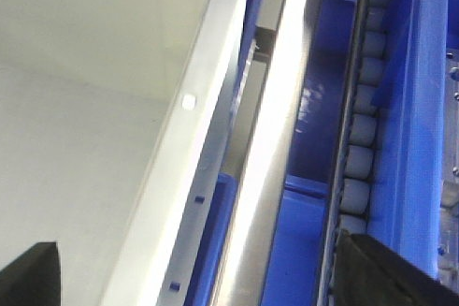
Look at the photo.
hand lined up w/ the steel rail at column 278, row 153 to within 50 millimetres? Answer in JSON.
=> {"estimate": false}
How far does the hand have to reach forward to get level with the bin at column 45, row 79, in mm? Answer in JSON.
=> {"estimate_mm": 330}
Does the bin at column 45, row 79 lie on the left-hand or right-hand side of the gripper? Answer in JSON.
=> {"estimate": "left"}
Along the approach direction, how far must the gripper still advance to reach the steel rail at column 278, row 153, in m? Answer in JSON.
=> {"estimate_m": 0.287}
